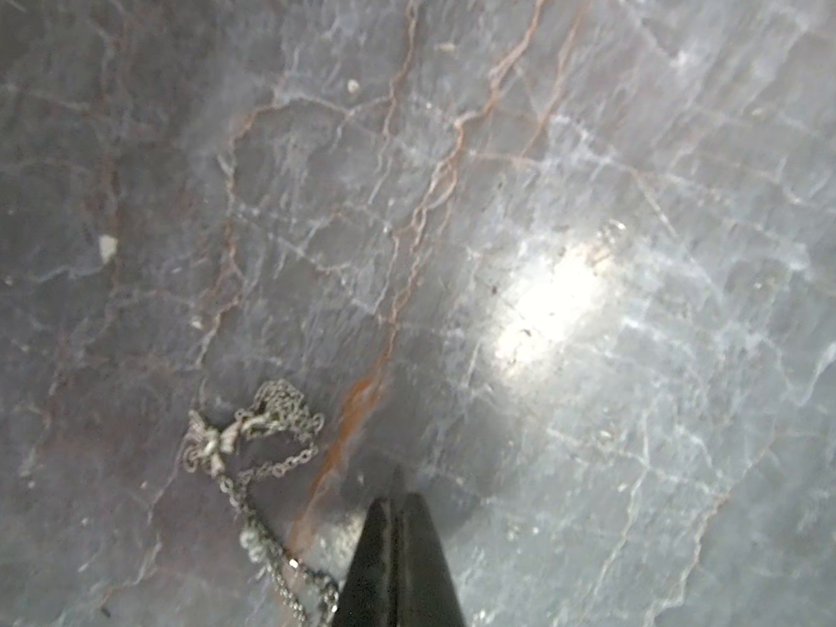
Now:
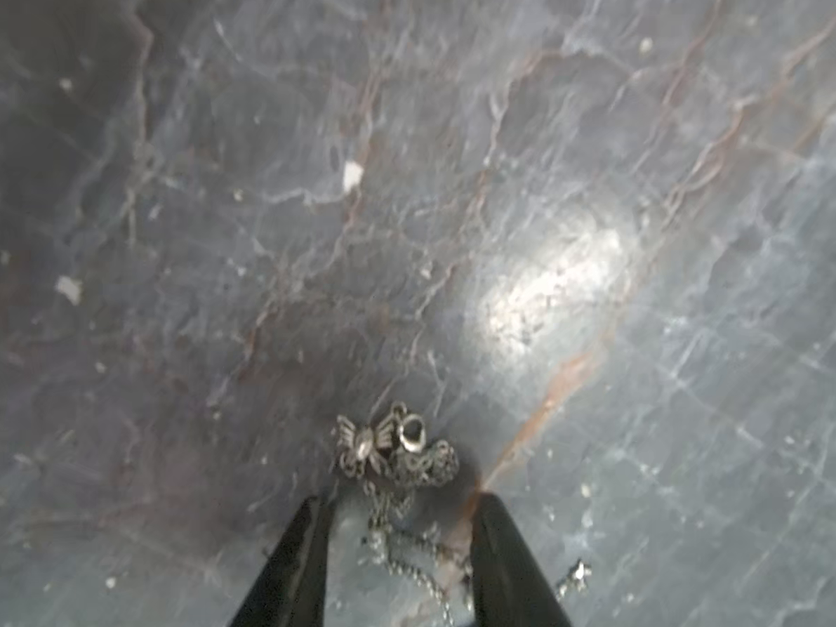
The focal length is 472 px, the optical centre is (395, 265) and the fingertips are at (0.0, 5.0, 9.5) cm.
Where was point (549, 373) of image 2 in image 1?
[339, 401]
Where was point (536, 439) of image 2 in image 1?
[344, 467]
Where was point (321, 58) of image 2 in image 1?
[56, 149]
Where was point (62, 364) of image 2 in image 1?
out of view
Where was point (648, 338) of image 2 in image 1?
[429, 354]
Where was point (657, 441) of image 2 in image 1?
[466, 453]
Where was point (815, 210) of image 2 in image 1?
[564, 207]
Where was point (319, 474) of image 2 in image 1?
[139, 527]
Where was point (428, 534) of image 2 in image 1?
[261, 575]
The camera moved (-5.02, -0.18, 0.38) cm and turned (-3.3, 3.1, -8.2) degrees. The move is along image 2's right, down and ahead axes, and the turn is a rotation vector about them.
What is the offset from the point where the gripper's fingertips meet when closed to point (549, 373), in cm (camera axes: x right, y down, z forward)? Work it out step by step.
Match in image 1: (339, 401)
Lens distortion: small
Without the rotation = (339, 401) rotated by (3.3, -3.1, 8.2) degrees = (297, 362)
Parallax in x = 297 - 549 = -252 px
Pixels from centre = 297 - 395 = -98 px
Depth = (focal length · move right - pixels from centre · move ahead) / parallax = (472 · (-5.02) - (-98) · 0.38) / (-252) = (-2369.44 - (-37.24)) / (-252) = -2332.2 / (-252) = 9.3 cm
Right of the camera = (x - centre x) · depth / focal length = (549 - 395) · 9.3 / 472 = 3.0 cm
Down from the camera = (y - centre y) · depth / focal length = (373 - 265) · 9.3 / 472 = 2.1 cm
Offset = (right, down, depth) - fingertips = (3.0, 2.1, 9.3) - (0.0, 5.0, 9.5) = (3.0, -2.9, -0.2) cm
Between the fingers? no
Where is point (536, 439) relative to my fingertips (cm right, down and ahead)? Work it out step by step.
Match in image 1: (344, 467)
Lens distortion: small
Without the rotation = (344, 467) rotated by (3.3, -3.1, 8.2) degrees = (293, 426)
Parallax in x = 293 - 536 = -243 px
Pixels from centre = 293 - 395 = -102 px
Depth = (focal length · move right - pixels from centre · move ahead) / parallax = (472 · (-5.02) - (-102) · 0.38) / (-243) = (-2369.44 - (-38.76)) / (-243) = -2330.68 / (-243) = 9.6 cm
Right of the camera ≈ 2.9 cm
Down from the camera ≈ 3.3 cm
Offset = (right, down, depth) - fingertips = (2.9, 3.3, 9.6) - (0.0, 5.0, 9.5) = (2.9, -1.7, 0.1) cm
Between the fingers? maybe
